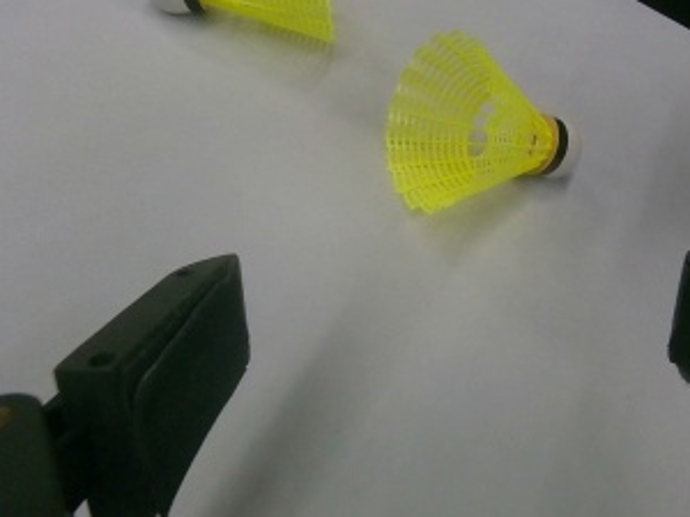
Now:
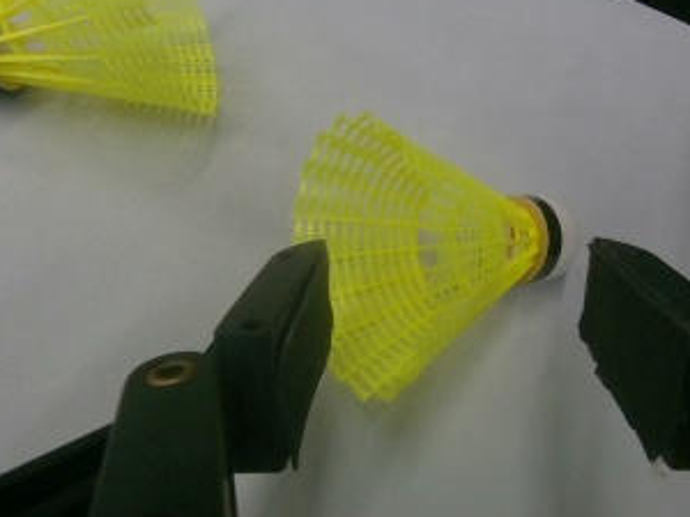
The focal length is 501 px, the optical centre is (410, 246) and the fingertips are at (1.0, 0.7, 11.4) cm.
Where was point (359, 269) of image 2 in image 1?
[428, 151]
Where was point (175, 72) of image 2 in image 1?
[317, 5]
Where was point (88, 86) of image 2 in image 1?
[254, 9]
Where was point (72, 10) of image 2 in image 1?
out of view
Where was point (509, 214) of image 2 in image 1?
[536, 126]
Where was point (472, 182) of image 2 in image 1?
[513, 94]
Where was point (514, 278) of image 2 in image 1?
[526, 168]
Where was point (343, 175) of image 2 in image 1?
[426, 82]
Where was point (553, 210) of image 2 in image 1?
[566, 129]
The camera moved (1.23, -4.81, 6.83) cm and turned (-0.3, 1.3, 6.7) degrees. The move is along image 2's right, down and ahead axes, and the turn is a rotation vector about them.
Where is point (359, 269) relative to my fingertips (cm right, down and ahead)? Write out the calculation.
Same point in image 1: (428, 151)
Lens distortion: small
Without the rotation = (428, 151) rotated by (0.3, -1.3, -6.7) degrees = (405, 148)
Disparity in y = 148 − 269 = -121 px
Pixels from centre = 148 − 246 = -98 px
Depth = (focal length × move down − pixels from centre × move ahead) ÷ disparity = (501 × (-4.81) − (-98) × 6.83) ÷ (-121) = (-2409.81 − (-669.34)) ÷ (-121) = -1740.47 ÷ (-121) = 14.4 cm
Right of the camera = (x − centre x) × depth ÷ focal length = (359 − 410) × 14.4 ÷ 501 = -1.5 cm
Down from the camera = (y − centre y) × depth ÷ focal length = (269 − 246) × 14.4 ÷ 501 = 0.7 cm
From the fingertips = (right, down, depth) − fingertips = (-1.5, 0.7, 14.4) − (1.0, 0.7, 11.4) = (-2.5, 0.0, 3.0) cm
Would closing now pinch that exact spot? no
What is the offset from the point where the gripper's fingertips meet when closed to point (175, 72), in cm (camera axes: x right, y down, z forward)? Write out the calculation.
Same point in image 1: (317, 5)
Lens distortion: small
Without the rotation = (317, 5) rotated by (0.3, -1.3, -6.7) degrees = (277, 14)
Disparity in x = 277 − 175 = 102 px
Pixels from centre = 277 − 410 = -133 px
Depth = (focal length × move right − pixels from centre × move ahead) ÷ disparity = (501 × 1.23 − (-133) × 6.83) ÷ 102 = (616.23 − (-908.39)) ÷ 102 = 1524.62 ÷ 102 = 14.9 cm
Right of the camera = (x − centre x) × depth ÷ focal length = (175 − 410) × 14.9 ÷ 501 = -7.0 cm
Down from the camera = (y − centre y) × depth ÷ focal length = (72 − 246) × 14.9 ÷ 501 = -5.2 cm
From the fingertips = (right, down, depth) − fingertips = (-7.0, -5.2, 14.9) − (1.0, 0.7, 11.4) = (-8.0, -5.9, 3.5) cm
Would closing now pinch that exact spot? no
